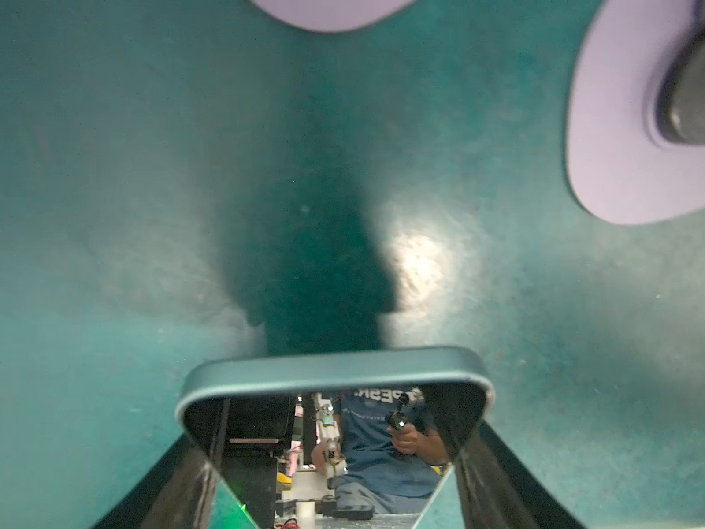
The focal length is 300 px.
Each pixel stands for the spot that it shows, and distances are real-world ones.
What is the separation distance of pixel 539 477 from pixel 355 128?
0.705 feet

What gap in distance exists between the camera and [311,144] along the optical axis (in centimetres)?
9.1

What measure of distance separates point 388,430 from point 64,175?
12.0cm

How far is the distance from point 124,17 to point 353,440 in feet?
0.400

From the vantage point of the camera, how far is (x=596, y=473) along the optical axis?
0.636ft

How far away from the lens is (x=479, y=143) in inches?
3.89

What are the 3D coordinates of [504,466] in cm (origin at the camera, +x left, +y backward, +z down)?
(-3.5, -7.3, 4.4)

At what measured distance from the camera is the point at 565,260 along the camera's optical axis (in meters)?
0.123

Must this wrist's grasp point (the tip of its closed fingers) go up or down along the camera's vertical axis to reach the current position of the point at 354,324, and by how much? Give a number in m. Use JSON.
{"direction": "up", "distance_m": 0.025}

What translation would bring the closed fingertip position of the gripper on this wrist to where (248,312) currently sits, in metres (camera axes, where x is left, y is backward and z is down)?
(0.033, -0.017, -0.030)

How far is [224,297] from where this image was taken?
10.9cm

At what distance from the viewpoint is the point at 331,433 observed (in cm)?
8.0

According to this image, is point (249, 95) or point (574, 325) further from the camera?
point (574, 325)

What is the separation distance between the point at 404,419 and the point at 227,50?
4.09 inches

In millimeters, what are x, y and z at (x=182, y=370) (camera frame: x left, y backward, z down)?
(72, -121, 42)

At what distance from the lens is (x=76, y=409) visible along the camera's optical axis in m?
0.123

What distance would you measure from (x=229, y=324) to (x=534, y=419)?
0.161 meters

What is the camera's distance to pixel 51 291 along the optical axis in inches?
3.89

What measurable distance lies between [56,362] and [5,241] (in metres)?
0.050

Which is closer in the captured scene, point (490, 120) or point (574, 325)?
point (490, 120)

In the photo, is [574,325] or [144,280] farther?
[574,325]

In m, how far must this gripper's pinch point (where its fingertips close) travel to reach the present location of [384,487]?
0.025

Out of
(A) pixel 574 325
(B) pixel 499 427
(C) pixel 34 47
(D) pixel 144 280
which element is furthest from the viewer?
(B) pixel 499 427

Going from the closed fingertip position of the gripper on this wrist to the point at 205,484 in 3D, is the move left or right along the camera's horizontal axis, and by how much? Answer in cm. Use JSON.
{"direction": "left", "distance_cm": 3.3}

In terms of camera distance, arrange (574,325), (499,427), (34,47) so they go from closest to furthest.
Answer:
1. (34,47)
2. (574,325)
3. (499,427)

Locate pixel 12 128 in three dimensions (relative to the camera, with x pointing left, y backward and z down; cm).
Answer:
(9.9, -7.7, -3.7)

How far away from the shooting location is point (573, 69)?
0.093m
